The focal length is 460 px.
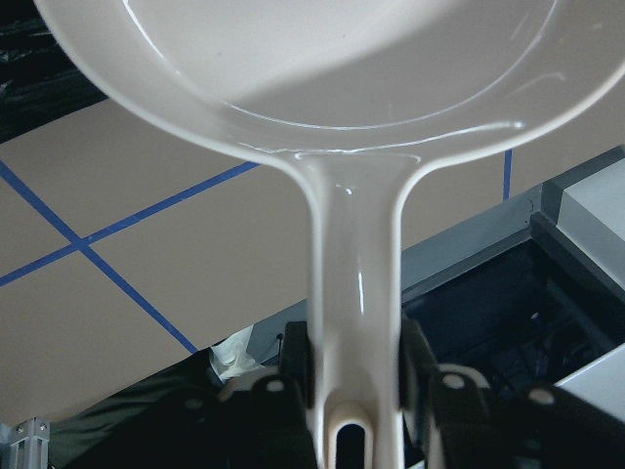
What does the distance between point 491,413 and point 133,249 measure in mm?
432

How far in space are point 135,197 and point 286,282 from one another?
0.745 feet

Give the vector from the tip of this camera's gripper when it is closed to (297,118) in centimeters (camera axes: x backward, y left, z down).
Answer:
(-4.1, 2.2, -8.9)

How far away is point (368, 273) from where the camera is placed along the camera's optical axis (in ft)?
0.48

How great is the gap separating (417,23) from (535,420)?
163 mm

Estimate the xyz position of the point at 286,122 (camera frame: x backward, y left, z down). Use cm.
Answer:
(-20.0, 1.5, -4.8)

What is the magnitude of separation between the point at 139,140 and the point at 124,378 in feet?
1.14

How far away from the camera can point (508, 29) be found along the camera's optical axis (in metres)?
0.20

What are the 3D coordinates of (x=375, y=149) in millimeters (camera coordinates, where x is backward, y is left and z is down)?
(-161, -19, -29)

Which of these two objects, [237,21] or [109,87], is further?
[237,21]

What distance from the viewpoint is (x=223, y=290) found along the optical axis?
549mm

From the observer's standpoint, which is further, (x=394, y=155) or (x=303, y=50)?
(x=303, y=50)

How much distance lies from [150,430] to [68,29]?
0.12 metres

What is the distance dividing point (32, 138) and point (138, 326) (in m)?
0.26

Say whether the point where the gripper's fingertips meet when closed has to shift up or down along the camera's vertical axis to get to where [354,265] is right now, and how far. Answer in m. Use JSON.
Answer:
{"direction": "up", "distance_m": 0.028}

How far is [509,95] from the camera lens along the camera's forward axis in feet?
0.62

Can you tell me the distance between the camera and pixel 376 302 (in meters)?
0.14

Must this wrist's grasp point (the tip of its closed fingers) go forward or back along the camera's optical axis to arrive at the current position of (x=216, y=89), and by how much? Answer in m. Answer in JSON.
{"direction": "forward", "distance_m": 0.037}

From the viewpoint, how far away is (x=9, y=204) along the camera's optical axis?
1.260 ft

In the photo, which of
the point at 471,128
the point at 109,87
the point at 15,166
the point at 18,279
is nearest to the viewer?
the point at 109,87

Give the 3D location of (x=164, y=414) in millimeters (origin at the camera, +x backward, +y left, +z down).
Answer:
(-98, 33, 39)

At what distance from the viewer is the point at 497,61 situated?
0.653ft

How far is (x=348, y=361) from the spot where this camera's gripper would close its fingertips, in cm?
1.5

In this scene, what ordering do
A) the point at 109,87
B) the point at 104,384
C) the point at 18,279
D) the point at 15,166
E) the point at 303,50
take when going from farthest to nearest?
the point at 104,384
the point at 18,279
the point at 15,166
the point at 303,50
the point at 109,87

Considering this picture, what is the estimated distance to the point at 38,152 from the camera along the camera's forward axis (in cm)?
36.4

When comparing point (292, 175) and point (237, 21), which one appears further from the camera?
point (237, 21)

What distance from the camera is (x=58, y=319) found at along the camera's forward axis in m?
0.48
